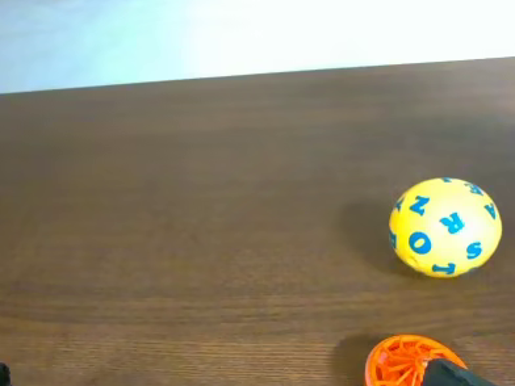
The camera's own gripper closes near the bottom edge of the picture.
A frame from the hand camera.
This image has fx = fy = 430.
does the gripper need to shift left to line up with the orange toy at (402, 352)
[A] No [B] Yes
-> [A]
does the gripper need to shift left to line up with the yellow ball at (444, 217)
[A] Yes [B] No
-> [B]
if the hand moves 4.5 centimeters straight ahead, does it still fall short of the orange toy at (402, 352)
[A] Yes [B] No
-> [A]
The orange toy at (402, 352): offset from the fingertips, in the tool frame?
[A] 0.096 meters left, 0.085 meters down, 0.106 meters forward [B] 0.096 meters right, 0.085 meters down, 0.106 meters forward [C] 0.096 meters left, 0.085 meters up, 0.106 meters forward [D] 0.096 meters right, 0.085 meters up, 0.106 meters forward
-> [B]
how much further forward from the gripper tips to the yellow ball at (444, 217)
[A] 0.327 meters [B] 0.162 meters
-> [B]
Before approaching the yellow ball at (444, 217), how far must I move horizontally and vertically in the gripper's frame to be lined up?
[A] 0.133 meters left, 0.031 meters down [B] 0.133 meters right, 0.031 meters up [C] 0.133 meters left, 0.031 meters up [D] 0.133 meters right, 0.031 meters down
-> [D]
